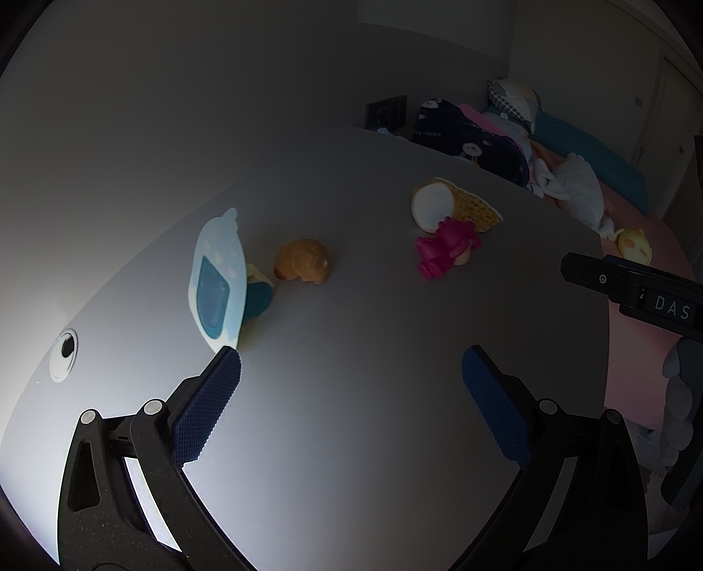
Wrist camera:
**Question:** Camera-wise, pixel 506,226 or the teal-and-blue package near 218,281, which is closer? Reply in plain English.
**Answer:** In the comparison between pixel 506,226 and the teal-and-blue package near 218,281, the closer to the camera is the teal-and-blue package near 218,281.

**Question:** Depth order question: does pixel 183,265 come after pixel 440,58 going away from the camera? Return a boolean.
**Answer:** false

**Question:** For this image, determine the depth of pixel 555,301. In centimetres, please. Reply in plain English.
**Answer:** The camera sees pixel 555,301 at a depth of 21.7 centimeters.

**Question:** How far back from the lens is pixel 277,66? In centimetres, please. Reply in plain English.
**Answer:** In camera coordinates, pixel 277,66 has a depth of 26.6 centimeters.

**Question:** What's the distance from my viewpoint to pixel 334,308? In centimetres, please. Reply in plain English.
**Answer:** Seen from the camera, pixel 334,308 lies at a depth of 21.0 centimeters.

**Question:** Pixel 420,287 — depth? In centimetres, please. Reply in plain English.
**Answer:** The camera sees pixel 420,287 at a depth of 22.4 centimeters.

